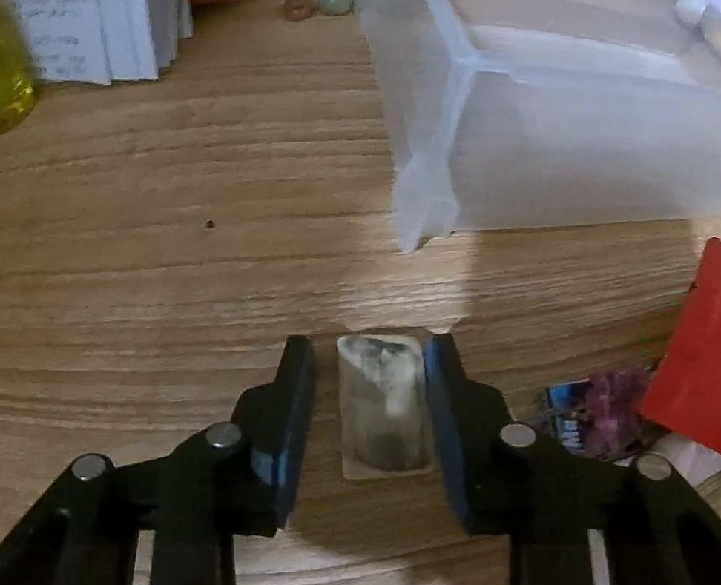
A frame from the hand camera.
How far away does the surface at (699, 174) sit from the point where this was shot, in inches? 5.5in
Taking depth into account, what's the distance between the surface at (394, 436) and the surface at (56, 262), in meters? 0.133m
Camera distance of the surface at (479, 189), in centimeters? 13.4cm
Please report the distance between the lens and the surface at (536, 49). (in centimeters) 22.8cm
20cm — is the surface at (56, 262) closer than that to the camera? Yes
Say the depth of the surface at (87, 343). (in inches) 5.1in
